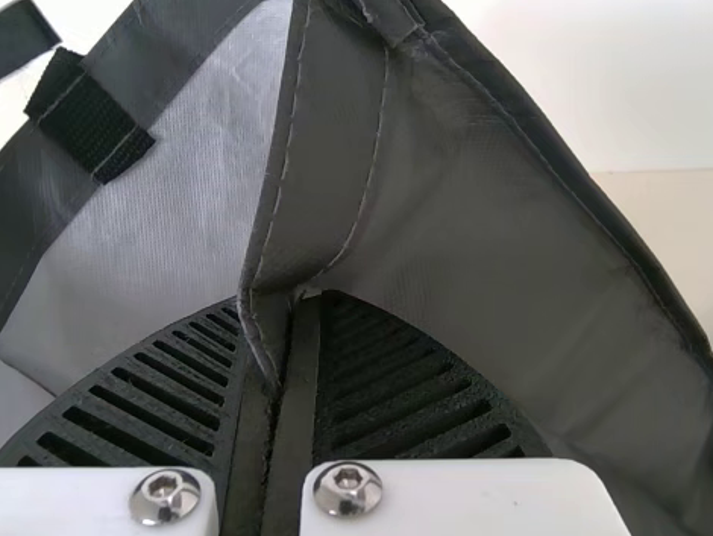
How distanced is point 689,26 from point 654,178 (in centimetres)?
13.9

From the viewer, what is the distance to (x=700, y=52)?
0.367 m

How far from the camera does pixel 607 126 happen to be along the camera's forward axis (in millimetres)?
446

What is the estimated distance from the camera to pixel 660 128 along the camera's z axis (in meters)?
0.428

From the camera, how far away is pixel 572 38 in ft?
1.275

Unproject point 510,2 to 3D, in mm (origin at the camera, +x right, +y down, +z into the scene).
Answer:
(99, -171, 386)

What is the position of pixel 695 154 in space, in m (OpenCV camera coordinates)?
(0.244, -0.082, 0.435)

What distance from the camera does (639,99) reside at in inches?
16.18

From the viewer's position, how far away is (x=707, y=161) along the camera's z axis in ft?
1.437

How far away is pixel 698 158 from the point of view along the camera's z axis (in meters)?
0.438

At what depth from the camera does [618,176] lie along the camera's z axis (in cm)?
49.3

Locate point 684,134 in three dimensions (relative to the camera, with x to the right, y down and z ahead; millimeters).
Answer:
(230, -94, 423)

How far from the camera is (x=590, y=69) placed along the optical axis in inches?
15.91
